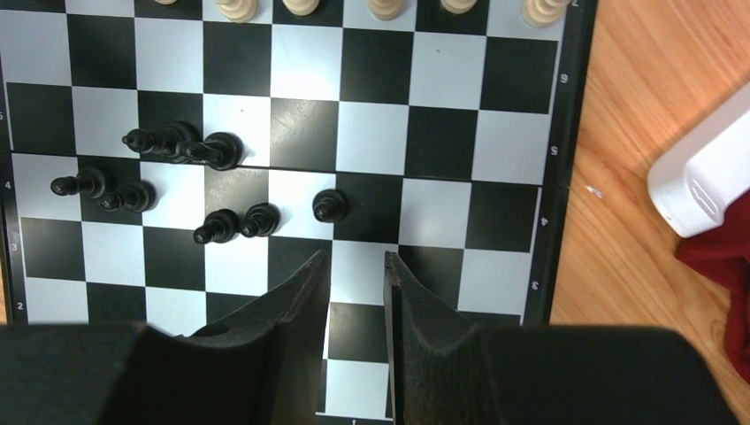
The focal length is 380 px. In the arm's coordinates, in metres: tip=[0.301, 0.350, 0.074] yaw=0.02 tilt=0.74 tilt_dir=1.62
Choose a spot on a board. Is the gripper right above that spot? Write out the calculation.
Board: at (412, 111)
Spot straight below the gripper: (361, 242)
Offset right in the image ≈ 0.023 m
Offset up in the image ≈ 0.061 m
Image right, in the arm's axes = (cos(yaw), sin(yaw)) = (cos(0.02), sin(0.02)) = (1.000, 0.020)
Image up, in the arm's axes = (-sin(yaw), cos(yaw)) = (-0.020, 1.000)
Move = offset right × image right + offset up × image up = 0.023 × (1.000, 0.020) + 0.061 × (-0.020, 1.000) = (0.022, 0.061) m
New position = tip + move = (0.301, 0.350) + (0.022, 0.061) = (0.323, 0.411) m
Length of the move = √(0.022² + 0.061²) = 0.065 m
Lined up (within 0.02 m)? 0.065 ≥ 0.02, so no
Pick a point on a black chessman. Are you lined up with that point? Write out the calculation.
Black chessman: at (89, 183)
Spot straight below the gripper: (361, 242)
Offset right in the image ≈ -0.123 m
Offset up in the image ≈ 0.029 m
Image right, in the arm's axes = (cos(yaw), sin(yaw)) = (cos(0.02), sin(0.02)) = (1.000, 0.020)
Image up, in the arm's axes = (-sin(yaw), cos(yaw)) = (-0.020, 1.000)
Move = offset right × image right + offset up × image up = -0.123 × (1.000, 0.020) + 0.029 × (-0.020, 1.000) = (-0.124, 0.027) m
New position = tip + move = (0.301, 0.350) + (-0.124, 0.027) = (0.177, 0.377) m
Length of the move = √((-0.124)² + 0.027²) = 0.127 m
Lined up (within 0.02 m)? 0.127 ≥ 0.02, so no
